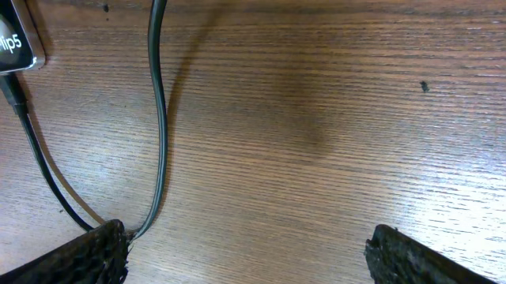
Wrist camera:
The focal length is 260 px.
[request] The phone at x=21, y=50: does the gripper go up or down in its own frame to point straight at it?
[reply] up
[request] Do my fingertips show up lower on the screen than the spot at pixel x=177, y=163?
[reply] yes
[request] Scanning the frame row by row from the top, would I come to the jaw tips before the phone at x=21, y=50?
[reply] no
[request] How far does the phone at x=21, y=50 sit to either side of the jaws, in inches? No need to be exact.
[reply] 5 in to the left
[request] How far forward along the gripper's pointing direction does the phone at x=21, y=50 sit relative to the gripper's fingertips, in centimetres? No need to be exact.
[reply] 8 cm
